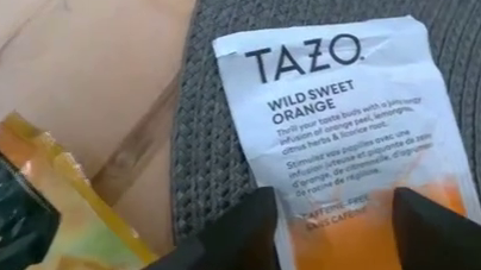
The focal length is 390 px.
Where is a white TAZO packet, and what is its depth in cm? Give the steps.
Location: (344, 114)
Opposite edges: (255, 179), (454, 119)
Size in pixels = √((454 − 255)² + (179 − 119)²) = 208 px
True size ≈ 6.1 cm
Distance from the camera = focal length × true size ÷ size in pixels = 390 × 6.1 ÷ 208 = 11.4 cm
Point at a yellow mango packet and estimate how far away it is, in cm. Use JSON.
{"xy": [24, 221], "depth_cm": 8.3}
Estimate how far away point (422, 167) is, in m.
0.109
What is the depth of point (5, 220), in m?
0.083
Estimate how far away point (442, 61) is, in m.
0.120
